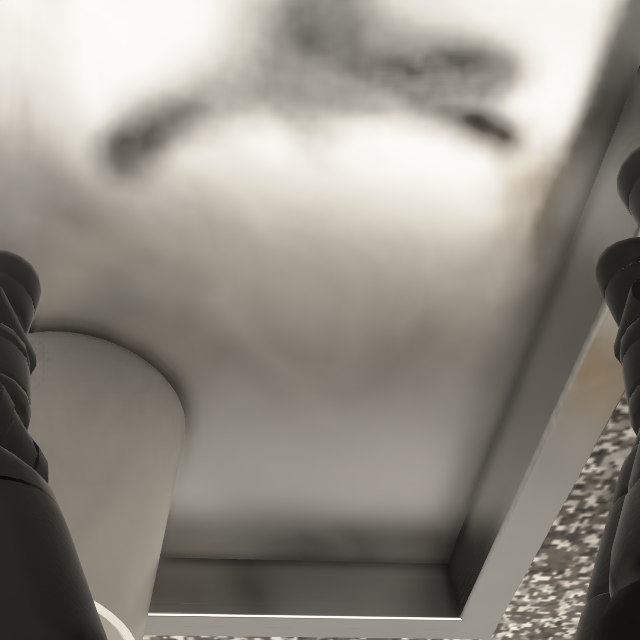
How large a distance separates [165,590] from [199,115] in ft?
0.762

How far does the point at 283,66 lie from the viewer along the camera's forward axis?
0.500ft

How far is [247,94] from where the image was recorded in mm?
156

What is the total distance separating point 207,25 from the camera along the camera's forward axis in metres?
0.146

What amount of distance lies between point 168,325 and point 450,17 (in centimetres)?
13.6

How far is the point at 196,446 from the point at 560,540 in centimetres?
19.8

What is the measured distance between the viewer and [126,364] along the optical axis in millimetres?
199

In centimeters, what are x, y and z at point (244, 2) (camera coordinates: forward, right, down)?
(14.3, -2.0, -8.3)

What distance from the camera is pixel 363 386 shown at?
22.3 cm

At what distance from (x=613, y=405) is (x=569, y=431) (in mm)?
18

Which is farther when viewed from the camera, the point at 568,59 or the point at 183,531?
the point at 183,531

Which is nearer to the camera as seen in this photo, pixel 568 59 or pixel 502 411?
pixel 568 59

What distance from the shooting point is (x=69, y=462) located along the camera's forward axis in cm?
15.8

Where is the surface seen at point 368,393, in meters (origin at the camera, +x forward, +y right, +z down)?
(0.225, 0.020, 0.030)

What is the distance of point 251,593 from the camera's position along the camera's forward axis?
27.8 cm

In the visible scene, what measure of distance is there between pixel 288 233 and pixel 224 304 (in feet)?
0.121

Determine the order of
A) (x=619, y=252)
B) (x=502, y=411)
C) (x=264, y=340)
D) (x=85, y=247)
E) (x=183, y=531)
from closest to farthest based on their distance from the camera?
1. (x=619, y=252)
2. (x=85, y=247)
3. (x=264, y=340)
4. (x=502, y=411)
5. (x=183, y=531)

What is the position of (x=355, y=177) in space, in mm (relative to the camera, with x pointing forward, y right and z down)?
(172, 11, -45)

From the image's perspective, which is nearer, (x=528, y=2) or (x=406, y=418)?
(x=528, y=2)

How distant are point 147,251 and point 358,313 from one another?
0.254ft

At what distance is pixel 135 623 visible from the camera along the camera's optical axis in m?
0.153

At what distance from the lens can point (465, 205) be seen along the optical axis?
178mm

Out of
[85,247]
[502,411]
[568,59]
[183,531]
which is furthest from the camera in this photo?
[183,531]
